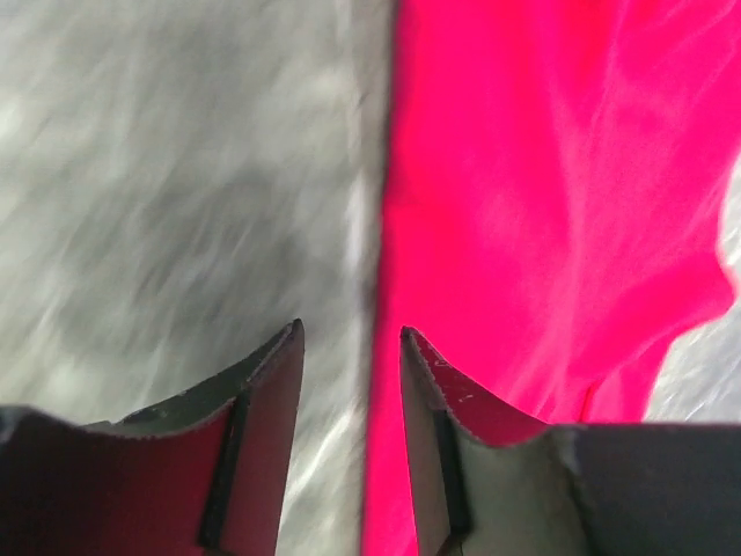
1. Please check if the fingers are aligned to the red cloth at pixel 567,130 within 4 centimetres.
No
2. How far should I advance the hand so its fingertips are level with the red cloth at pixel 567,130?
8.0 centimetres
